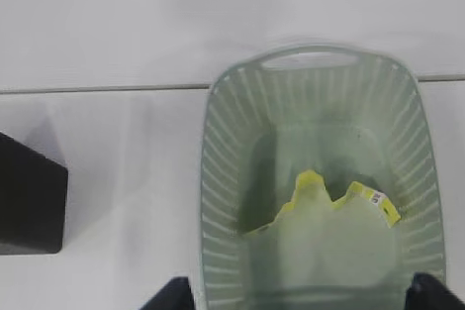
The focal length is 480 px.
Left or right of the gripper: the basket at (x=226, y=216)?
=> left
Give the along-axis distance from the fingertip plane to the basket.
=> about 0.218 m
